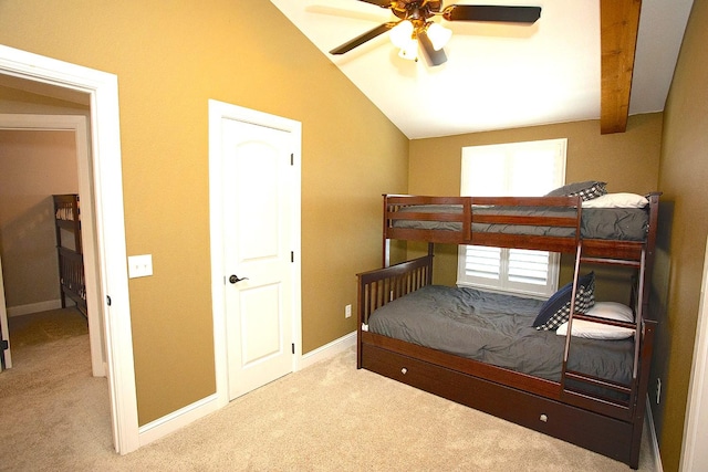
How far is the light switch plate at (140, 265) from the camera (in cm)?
191.8
